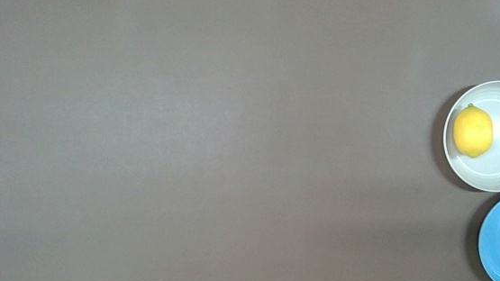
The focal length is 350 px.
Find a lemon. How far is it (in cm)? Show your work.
Location: (473, 122)
Edge pixels: (472, 104), (472, 157)
Size in pixels = 157 - 104 = 53 px
Actual size ≈ 9.0 cm
Depth = focal length × actual size / size in pixels = 350 × 9.0 / 53 = 59.4 cm
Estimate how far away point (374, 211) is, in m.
0.642
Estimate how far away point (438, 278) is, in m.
0.653
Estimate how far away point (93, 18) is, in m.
0.608
